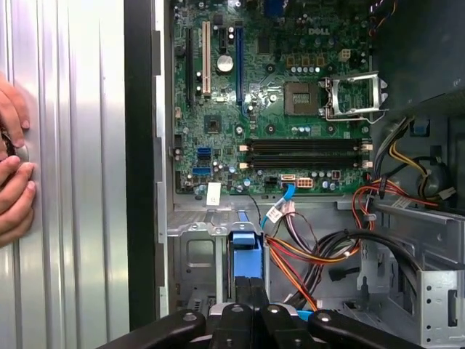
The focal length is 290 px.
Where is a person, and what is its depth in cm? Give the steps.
Location: (13, 109)
Edge pixels: (18, 89), (18, 238)
Size in pixels = 238 - 89 = 149 px
Actual size ~ 18.9 cm
Depth = focal length * actual size / size in pixels = 290 * 18.9 / 149 = 36.8 cm
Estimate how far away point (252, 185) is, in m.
0.360
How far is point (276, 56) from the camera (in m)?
0.354
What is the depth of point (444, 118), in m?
0.369
